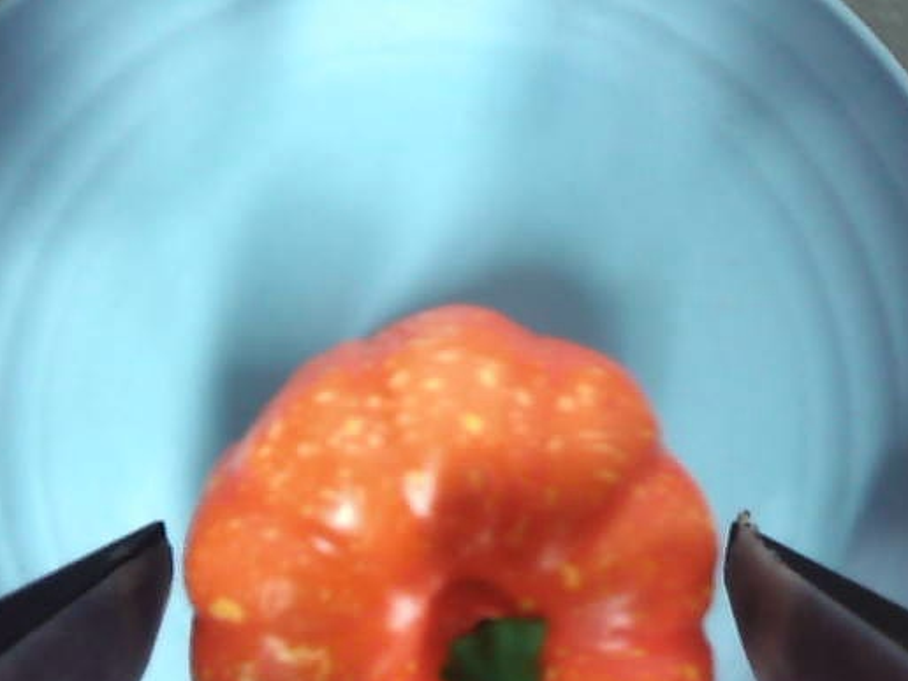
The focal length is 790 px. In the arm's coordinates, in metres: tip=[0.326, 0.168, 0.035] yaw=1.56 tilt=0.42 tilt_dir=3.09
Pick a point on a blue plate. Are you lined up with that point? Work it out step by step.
Blue plate: pixel (166, 182)
Going straight down, the gripper lands at: (451, 543)
Error right in the picture ≈ -0.055 m
Error up in the picture ≈ 0.065 m
Picture right, in the arm's axes = (cos(yaw), sin(yaw)) = (cos(1.56), sin(1.56)) = (0.011, 1.000)
Picture up, in the arm's axes = (-sin(yaw), cos(yaw)) = (-1.000, 0.011)
Move = error right × picture right + error up × picture up = -0.055 × (0.011, 1.000) + 0.065 × (-1.000, 0.011) = (-0.066, -0.054) m
New position = tip + move = (0.326, 0.168) + (-0.066, -0.054) = (0.260, 0.114) m
Length of the move = √((-0.066)² + (-0.054)²) = 0.085 m
Lined up (within 0.02 m)? 0.085 ≥ 0.02, so no
